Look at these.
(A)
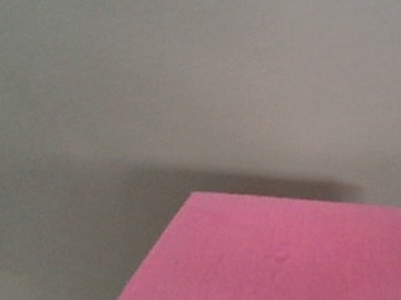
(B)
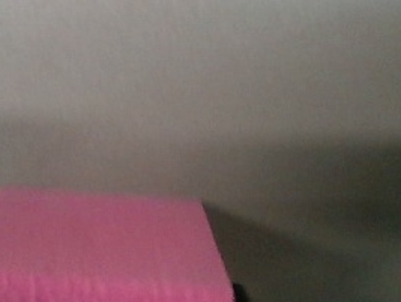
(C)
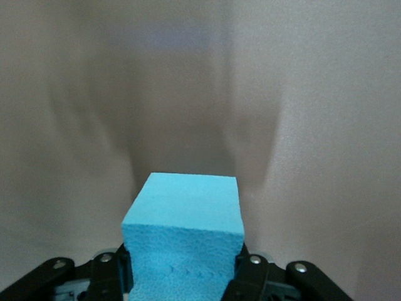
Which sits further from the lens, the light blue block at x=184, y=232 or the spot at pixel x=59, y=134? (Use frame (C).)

Comparing the spot at pixel x=59, y=134 with the light blue block at x=184, y=232, the object at greater depth is the spot at pixel x=59, y=134.

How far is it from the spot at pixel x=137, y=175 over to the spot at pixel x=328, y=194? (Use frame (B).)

Between the spot at pixel x=137, y=175 and the spot at pixel x=328, y=194, the distance is 0.055 m.

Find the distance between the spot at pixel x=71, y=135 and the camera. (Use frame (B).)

The spot at pixel x=71, y=135 appears at a camera distance of 0.163 m.

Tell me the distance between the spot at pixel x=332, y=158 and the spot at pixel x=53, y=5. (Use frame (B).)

A string stretched from the spot at pixel x=332, y=158 to the spot at pixel x=53, y=5 would measure 0.090 m.

